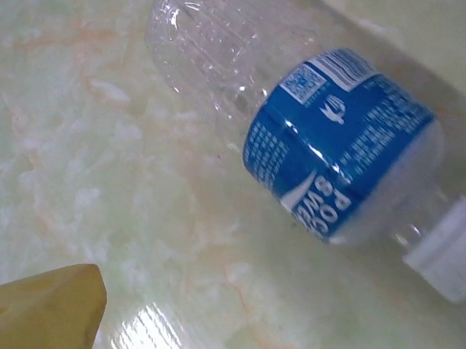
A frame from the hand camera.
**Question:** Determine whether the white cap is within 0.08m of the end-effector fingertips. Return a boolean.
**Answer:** True

